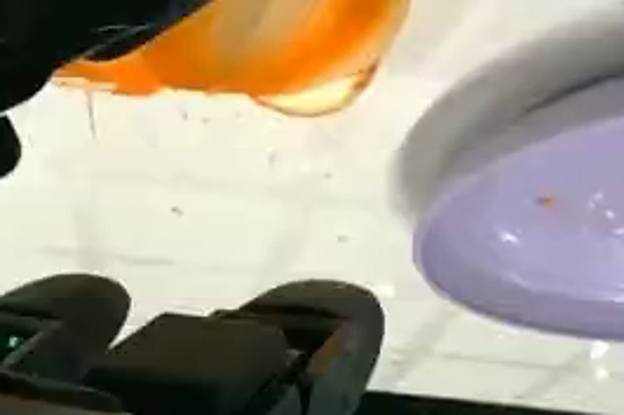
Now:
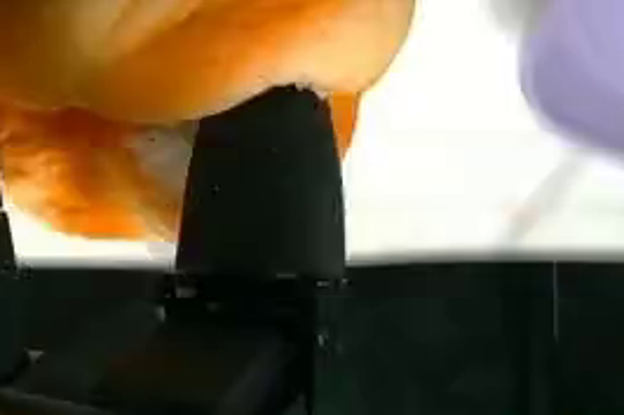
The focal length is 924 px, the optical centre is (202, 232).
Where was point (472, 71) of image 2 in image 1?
[379, 243]
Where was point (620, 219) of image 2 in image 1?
[473, 367]
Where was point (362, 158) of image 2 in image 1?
hidden
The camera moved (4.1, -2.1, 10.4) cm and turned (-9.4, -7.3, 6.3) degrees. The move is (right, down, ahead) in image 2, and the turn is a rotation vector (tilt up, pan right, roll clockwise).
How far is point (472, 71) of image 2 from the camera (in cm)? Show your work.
In image 1: (379, 243)
Lens distortion: small
Corrected for the turn = (379, 243) rotated by (9.4, 7.3, -6.3) degrees = (500, 61)
Disparity in x = 500 - 472 = 28 px
Pixels from centre = 500 - 202 = 298 px
Depth = (focal length * move right - pixels from centre * move ahead) / disparity = (924 * 4.1 - 298 * 10.4) / 28 = (3788.4 - 3099.2) / 28 = 689.2 / 28 = 24.6 cm
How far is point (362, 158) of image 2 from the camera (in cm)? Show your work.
In image 1: hidden, so can't triangulate
Depth ~ 31.6 cm
